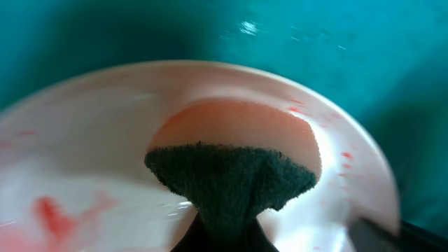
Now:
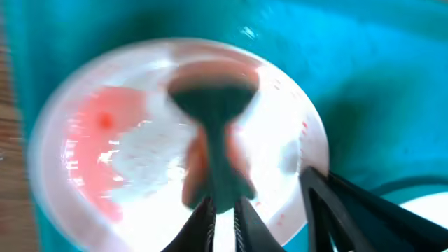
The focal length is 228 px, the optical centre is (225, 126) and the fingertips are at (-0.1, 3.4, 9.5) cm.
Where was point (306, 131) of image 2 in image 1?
[352, 164]
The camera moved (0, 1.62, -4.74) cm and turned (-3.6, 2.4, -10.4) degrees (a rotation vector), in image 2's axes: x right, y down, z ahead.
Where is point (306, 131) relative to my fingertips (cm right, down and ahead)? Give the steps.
Same point in image 1: (352, 164)
Lens distortion: small
Corrected for the turn = (352, 164) rotated by (3.6, -2.4, 10.4) degrees = (331, 169)
Parallax in y = 169 - 131 = 38 px
Pixels from centre = 169 - 126 = 43 px
Depth = (focal length * move down - pixels from centre * move ahead) / parallax = (228 * 1.62 - 43 * (-4.74)) / 38 = (369.36 - (-203.82)) / 38 = 573.18 / 38 = 15.1 cm
Right of the camera = (x - centre x) * depth / focal length = (306 - 225) * 15.1 / 228 = 5.4 cm
Down from the camera = (y - centre y) * depth / focal length = (131 - 126) * 15.1 / 228 = 0.3 cm
Offset = (right, down, depth) - fingertips = (5.4, 0.3, 15.1) - (-0.1, 3.4, 9.5) = (5.5, -3.1, 5.6) cm
Would closing now pinch that exact spot? no
